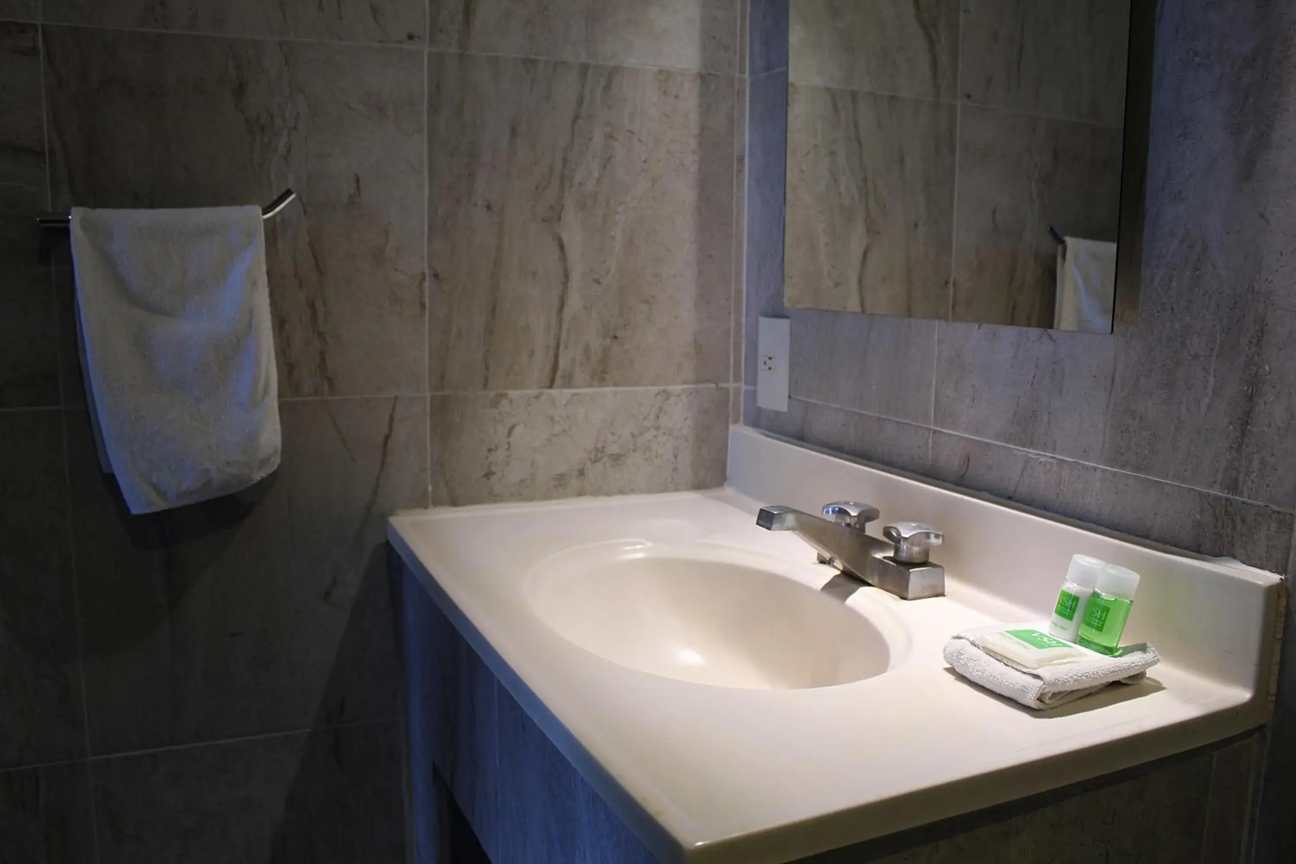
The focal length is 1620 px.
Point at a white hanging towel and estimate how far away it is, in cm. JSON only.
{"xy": [178, 349], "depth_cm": 169.5}
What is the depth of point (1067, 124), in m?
1.484
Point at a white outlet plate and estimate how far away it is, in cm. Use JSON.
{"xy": [773, 363], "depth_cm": 194.7}
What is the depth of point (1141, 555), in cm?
140.6
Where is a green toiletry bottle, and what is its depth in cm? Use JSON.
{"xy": [1108, 610], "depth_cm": 136.3}
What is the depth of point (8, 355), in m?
1.704
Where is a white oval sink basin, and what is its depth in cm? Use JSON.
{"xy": [706, 621], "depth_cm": 170.9}
